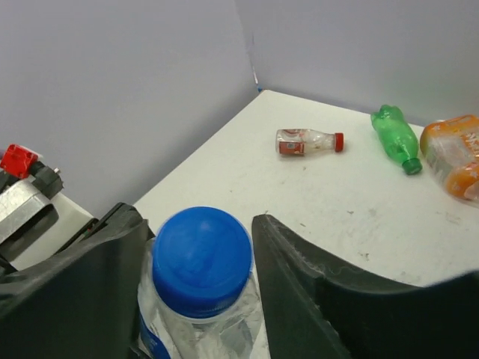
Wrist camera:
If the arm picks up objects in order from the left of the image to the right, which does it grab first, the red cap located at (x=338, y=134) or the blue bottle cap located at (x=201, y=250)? the blue bottle cap
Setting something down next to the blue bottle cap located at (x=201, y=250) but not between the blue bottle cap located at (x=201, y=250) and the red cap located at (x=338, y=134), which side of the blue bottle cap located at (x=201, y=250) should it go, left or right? left
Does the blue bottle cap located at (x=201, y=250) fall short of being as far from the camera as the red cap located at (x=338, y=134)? yes
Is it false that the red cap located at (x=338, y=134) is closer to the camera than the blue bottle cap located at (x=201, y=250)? yes
